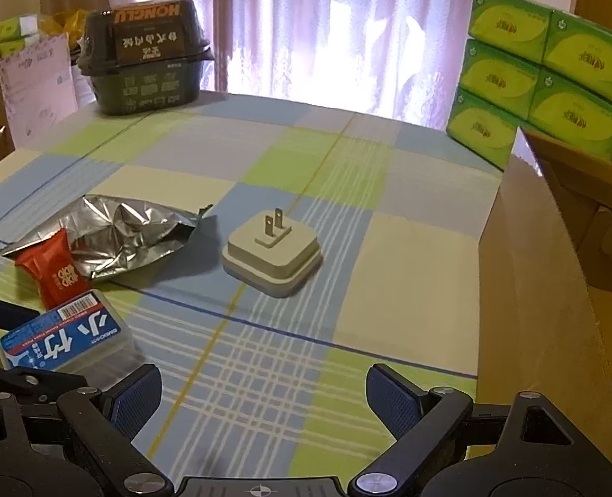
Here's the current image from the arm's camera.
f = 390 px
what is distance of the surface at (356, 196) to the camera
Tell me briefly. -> Roughly 40.9cm from the viewpoint.
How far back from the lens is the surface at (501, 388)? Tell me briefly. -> 19.3cm, roughly.
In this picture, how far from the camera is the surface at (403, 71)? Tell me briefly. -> The surface at (403, 71) sits about 128.8cm away.
